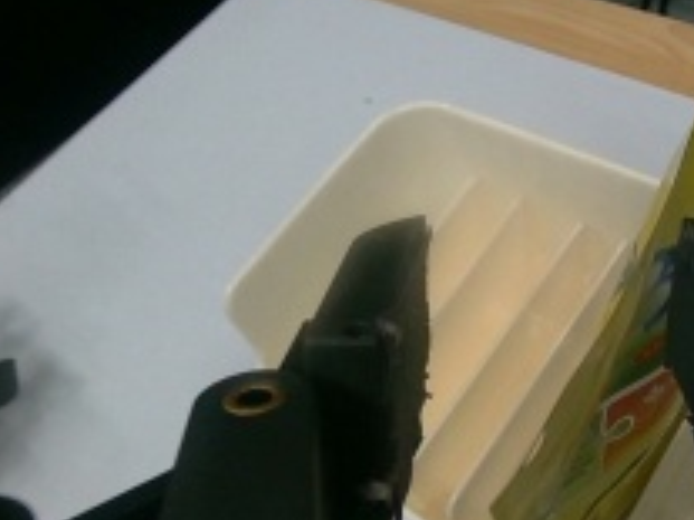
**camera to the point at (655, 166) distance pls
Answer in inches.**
Somewhere near 14.6 in.

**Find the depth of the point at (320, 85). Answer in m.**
0.495 m or so.

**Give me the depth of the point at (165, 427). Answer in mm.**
386 mm, roughly.

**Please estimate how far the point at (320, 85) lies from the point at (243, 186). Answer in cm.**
My estimate is 8.9 cm.

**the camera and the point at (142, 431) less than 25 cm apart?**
Nope

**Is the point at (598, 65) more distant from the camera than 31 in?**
Nope

